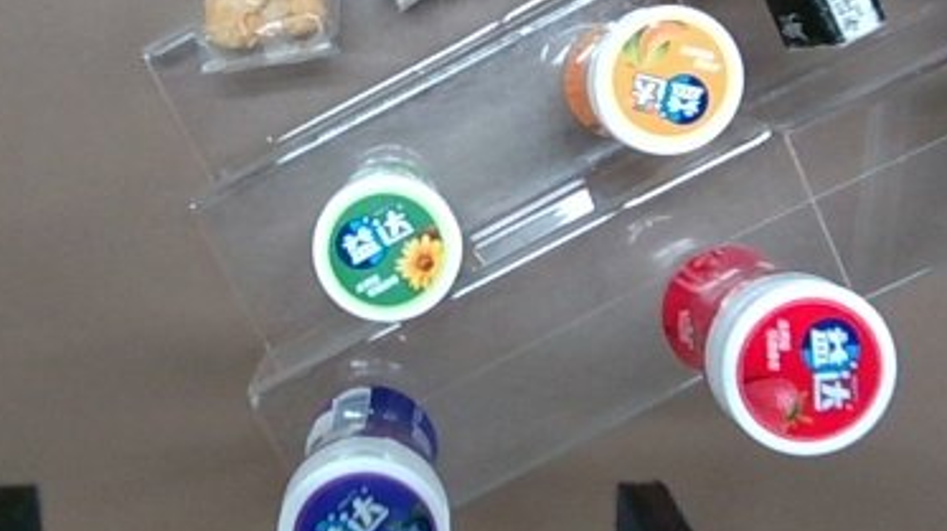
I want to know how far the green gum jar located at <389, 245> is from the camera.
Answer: about 14.2 inches
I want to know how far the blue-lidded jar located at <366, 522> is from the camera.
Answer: about 11.9 inches
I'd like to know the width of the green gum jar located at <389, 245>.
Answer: about 2.2 inches
